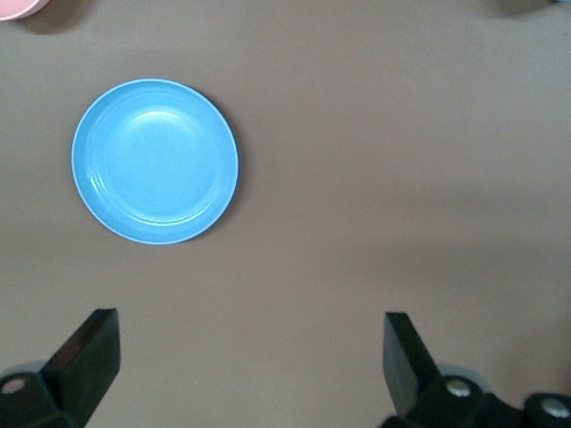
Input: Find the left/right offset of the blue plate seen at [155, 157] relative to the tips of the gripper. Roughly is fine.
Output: left 14 cm
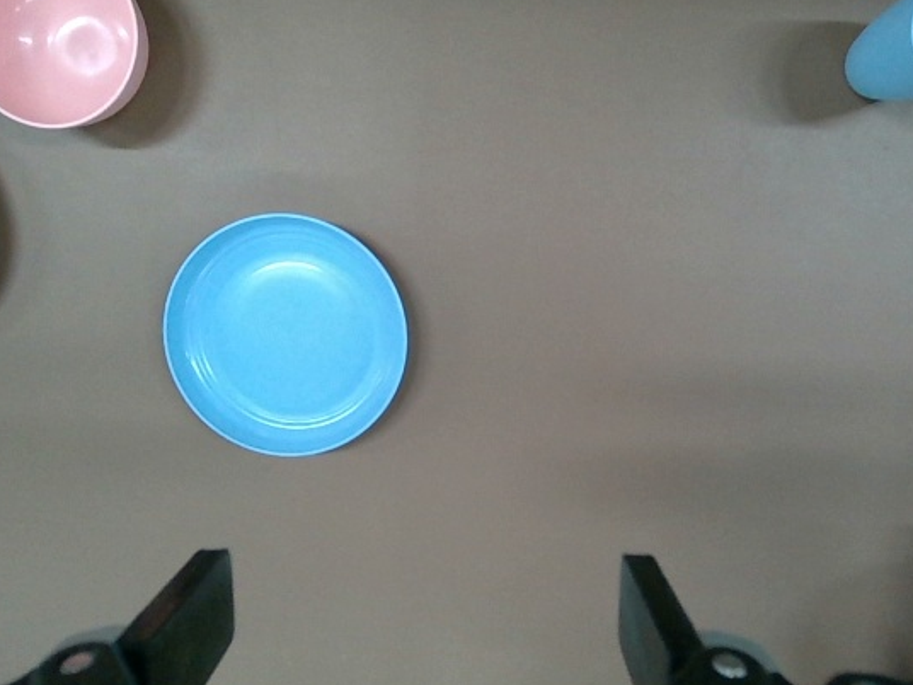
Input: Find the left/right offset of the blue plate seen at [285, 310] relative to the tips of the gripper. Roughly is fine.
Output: left 14 cm
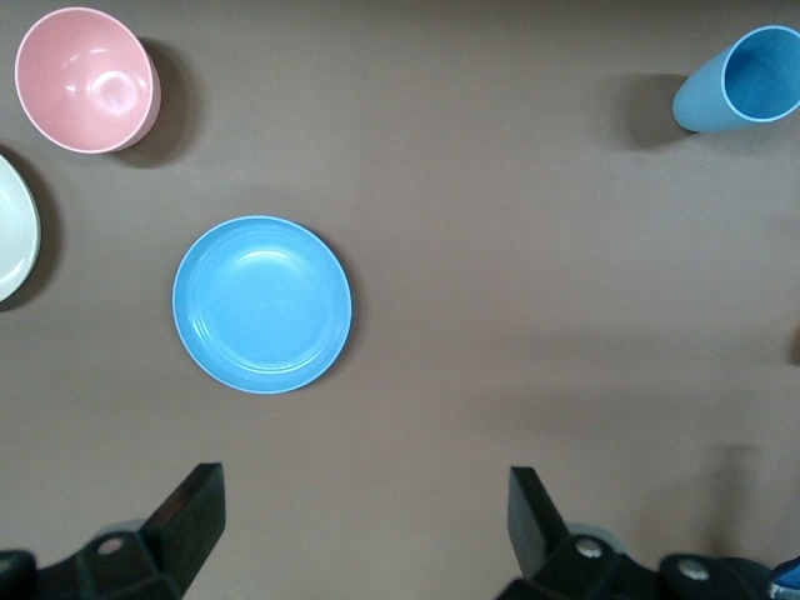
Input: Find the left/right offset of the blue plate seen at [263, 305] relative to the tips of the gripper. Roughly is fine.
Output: left 14 cm
